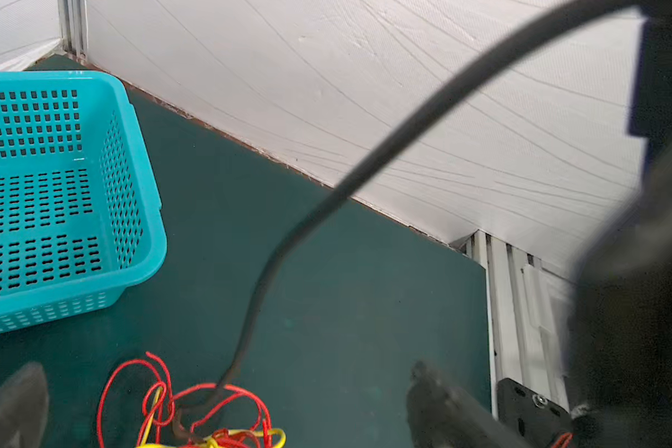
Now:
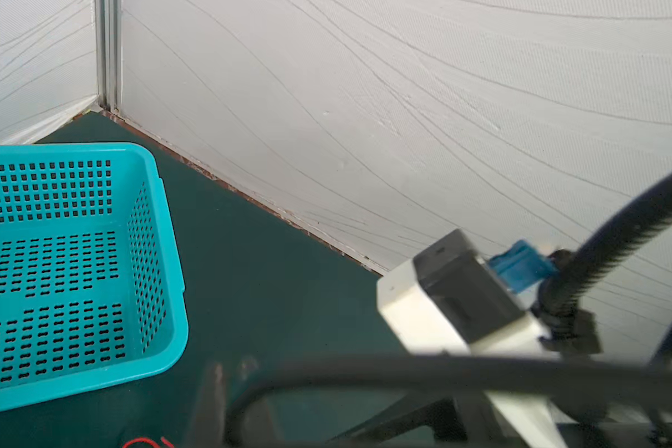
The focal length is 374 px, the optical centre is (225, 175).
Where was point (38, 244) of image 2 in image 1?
[4, 182]
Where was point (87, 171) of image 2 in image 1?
[52, 102]
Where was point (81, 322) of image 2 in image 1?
[54, 255]
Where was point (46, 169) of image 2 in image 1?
[6, 99]
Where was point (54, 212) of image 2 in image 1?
[19, 149]
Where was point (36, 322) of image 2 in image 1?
[6, 257]
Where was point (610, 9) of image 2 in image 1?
out of view
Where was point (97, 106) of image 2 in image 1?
[62, 50]
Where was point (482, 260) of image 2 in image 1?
moved
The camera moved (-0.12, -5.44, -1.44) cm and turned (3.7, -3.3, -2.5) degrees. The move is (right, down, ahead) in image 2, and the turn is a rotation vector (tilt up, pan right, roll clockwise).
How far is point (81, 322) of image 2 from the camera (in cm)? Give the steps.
Match in image 1: (54, 255)
Lens distortion: small, but non-square pixels can throw off triangulation
Depth by eye ≈ 40.9 cm
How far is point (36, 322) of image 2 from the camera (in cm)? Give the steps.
Match in image 1: (6, 257)
Lens distortion: small, but non-square pixels can throw off triangulation
Depth by eye ≈ 39.9 cm
